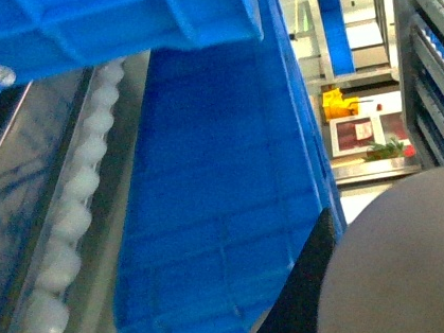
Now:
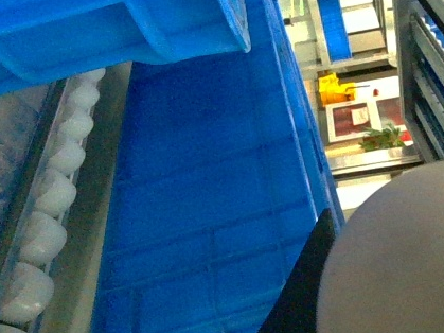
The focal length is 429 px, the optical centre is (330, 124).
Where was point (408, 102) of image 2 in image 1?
[410, 112]
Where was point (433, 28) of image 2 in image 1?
[434, 40]
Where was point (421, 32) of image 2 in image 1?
[421, 44]
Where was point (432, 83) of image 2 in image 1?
[433, 93]
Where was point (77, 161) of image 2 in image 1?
[100, 153]
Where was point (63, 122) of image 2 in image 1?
[87, 117]
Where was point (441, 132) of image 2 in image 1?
[442, 141]
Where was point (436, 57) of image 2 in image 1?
[436, 68]
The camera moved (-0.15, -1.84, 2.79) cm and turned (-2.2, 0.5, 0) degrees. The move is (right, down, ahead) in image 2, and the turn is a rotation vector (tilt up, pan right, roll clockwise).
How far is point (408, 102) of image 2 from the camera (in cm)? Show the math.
Match in image 1: (410, 112)
Lens distortion: small
Corrected for the turn = (410, 112) rotated by (2.2, -0.5, 0) degrees = (406, 96)
Disparity in y = 96 - 102 = -6 px, too small to triangulate
Depth by eye ≈ 136.9 cm
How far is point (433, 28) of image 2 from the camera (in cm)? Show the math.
Match in image 1: (434, 40)
Lens distortion: small
Corrected for the turn = (434, 40) rotated by (2.2, -0.5, 0) degrees = (431, 23)
Disparity in y = 23 - 28 = -5 px, too small to triangulate
Depth by eye ≈ 109.0 cm
